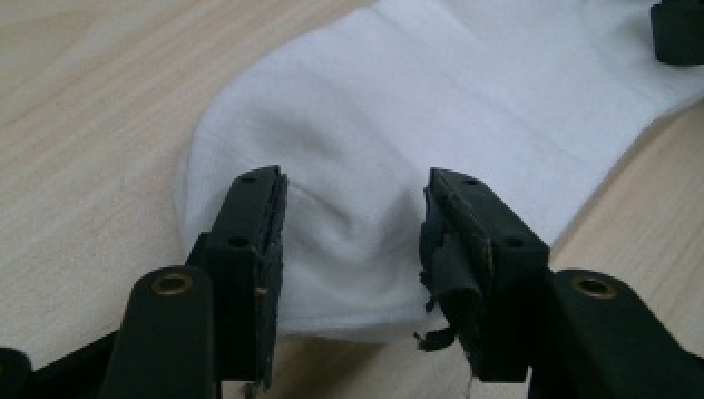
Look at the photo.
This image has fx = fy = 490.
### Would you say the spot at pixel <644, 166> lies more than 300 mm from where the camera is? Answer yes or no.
No.

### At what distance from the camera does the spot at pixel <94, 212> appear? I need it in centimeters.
11.0 cm.

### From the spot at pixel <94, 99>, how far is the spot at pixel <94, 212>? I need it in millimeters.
33 mm.

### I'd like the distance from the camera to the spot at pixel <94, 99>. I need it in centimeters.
12.2 cm.

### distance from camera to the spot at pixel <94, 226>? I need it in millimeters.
109 mm.

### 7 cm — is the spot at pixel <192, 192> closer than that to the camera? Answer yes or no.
No.

